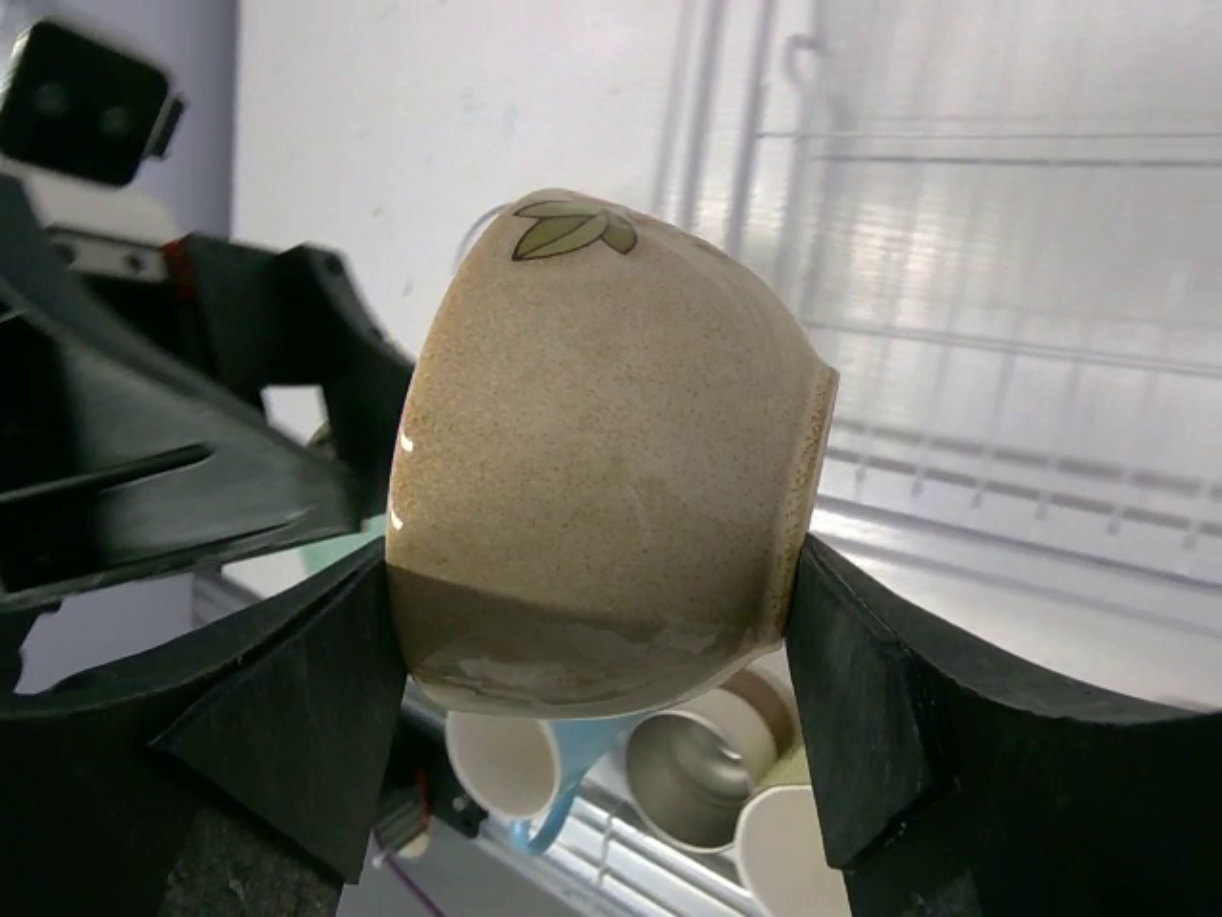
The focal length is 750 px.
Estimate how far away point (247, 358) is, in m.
0.241
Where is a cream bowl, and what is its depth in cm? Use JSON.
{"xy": [602, 497], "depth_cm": 11.8}
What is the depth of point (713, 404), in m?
0.122
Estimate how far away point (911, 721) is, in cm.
7.9
